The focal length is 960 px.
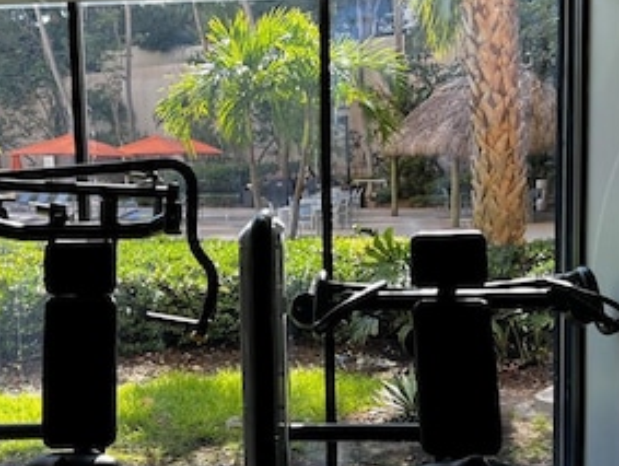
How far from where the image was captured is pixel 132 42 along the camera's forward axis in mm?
5067

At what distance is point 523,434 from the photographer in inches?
207

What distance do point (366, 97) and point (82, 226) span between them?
1732 mm

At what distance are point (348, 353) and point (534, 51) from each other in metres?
1.85

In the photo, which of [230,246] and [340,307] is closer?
[340,307]

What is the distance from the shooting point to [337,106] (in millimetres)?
5101

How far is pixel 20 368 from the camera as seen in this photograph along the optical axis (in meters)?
5.19

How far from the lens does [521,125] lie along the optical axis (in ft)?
16.9

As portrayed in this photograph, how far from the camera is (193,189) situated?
3888mm

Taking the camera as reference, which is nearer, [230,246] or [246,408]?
[246,408]

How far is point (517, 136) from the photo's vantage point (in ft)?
16.9

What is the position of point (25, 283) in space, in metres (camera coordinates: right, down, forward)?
(-1.57, 0.28, 5.16)

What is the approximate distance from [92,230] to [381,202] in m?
1.66

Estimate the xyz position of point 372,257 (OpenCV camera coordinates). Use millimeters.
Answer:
(334, 133, 5172)

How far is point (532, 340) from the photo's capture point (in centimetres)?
522

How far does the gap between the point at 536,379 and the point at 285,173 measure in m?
1.75

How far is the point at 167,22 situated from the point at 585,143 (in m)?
2.23

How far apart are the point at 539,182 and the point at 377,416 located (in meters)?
1.52

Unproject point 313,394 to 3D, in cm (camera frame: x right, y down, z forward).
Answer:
(2, 89, 521)

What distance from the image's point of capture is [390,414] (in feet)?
17.3

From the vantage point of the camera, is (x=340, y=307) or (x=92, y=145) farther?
(x=92, y=145)
